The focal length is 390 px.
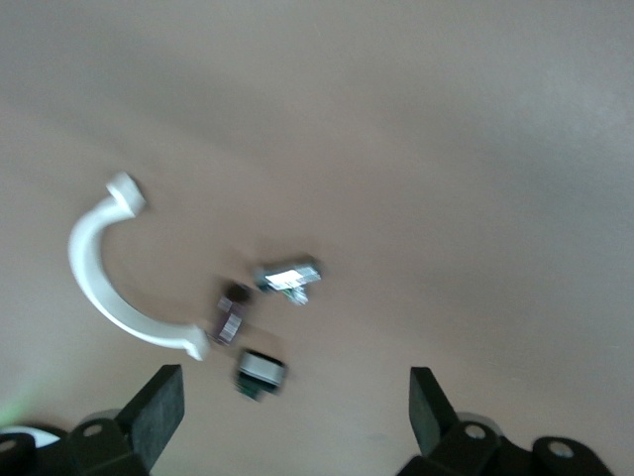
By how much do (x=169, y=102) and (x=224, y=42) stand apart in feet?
0.216

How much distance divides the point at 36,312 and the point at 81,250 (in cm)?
14.2

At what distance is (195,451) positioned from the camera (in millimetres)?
537

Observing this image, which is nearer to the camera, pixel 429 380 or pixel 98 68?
pixel 429 380

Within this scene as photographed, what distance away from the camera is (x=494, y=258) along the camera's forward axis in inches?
13.39

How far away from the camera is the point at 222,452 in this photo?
1.743 ft

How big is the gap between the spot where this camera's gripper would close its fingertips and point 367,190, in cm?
19.6

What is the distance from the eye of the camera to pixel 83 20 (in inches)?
11.04

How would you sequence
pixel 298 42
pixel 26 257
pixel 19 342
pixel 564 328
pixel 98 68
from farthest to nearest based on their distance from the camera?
pixel 19 342
pixel 26 257
pixel 564 328
pixel 98 68
pixel 298 42

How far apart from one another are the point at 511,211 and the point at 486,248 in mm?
38

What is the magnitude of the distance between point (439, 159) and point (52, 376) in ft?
1.742

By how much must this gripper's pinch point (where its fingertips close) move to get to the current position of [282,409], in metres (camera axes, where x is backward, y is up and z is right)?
(-0.307, -0.143, -0.036)

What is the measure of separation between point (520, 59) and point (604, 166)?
0.109m

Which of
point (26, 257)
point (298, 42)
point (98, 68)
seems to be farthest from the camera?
point (26, 257)

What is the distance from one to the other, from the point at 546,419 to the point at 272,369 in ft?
1.036

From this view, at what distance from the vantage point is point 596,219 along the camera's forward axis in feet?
1.026

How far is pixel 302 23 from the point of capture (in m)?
0.267

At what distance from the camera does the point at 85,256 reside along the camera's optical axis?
0.369 m

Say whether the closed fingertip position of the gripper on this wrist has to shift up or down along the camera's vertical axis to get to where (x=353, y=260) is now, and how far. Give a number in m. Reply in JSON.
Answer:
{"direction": "up", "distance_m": 0.045}

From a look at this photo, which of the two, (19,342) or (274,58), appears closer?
(274,58)

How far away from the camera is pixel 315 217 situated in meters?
0.339

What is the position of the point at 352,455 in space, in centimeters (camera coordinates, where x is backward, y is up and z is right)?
(-50.3, -28.1, 4.2)

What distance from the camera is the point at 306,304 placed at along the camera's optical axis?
38.8 centimetres

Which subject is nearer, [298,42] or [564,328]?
[298,42]

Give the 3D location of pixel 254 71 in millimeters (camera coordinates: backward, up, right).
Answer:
(-286, 127, -49)

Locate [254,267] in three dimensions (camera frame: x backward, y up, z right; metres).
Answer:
(-0.372, -0.024, -0.064)

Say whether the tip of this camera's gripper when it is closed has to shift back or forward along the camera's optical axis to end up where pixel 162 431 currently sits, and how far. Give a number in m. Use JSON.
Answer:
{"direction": "back", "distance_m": 0.032}
